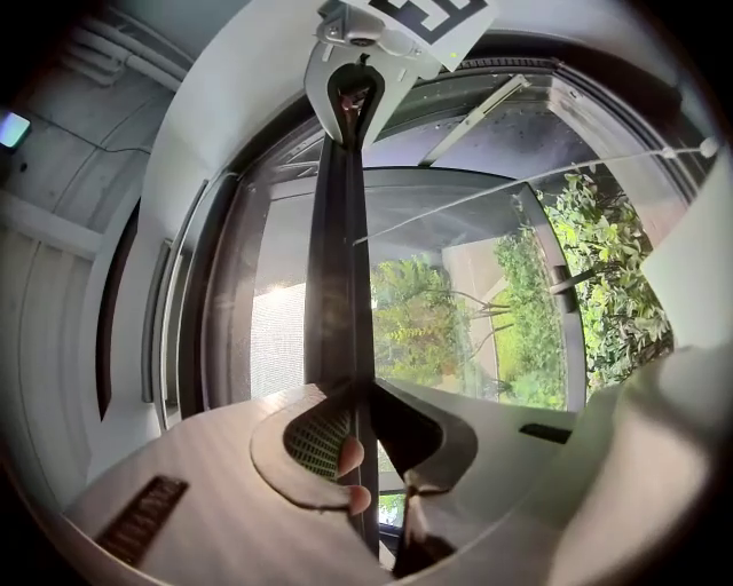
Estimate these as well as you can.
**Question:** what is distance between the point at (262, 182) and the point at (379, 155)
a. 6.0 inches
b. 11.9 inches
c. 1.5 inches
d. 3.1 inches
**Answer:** b

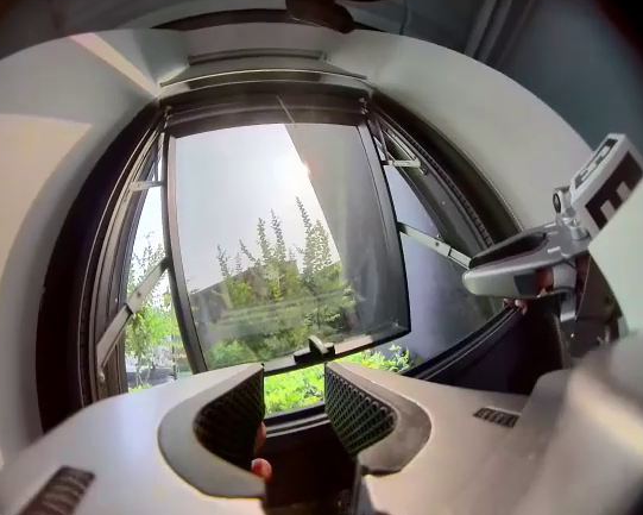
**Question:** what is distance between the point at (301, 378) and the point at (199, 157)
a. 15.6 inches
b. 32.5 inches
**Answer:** b

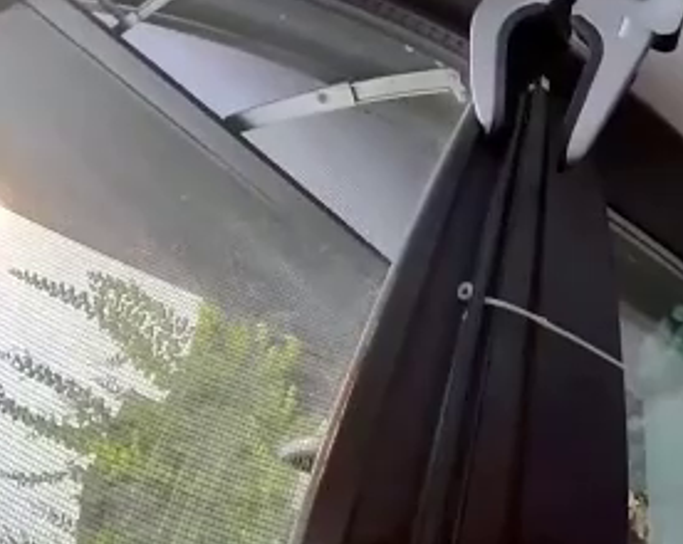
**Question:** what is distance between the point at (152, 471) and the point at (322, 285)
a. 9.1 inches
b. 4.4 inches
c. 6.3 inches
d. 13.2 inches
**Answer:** d

